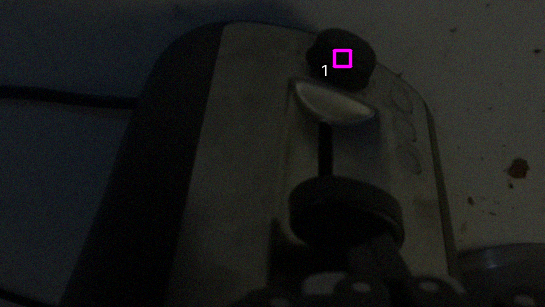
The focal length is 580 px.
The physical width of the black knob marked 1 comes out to 2.7 cm.
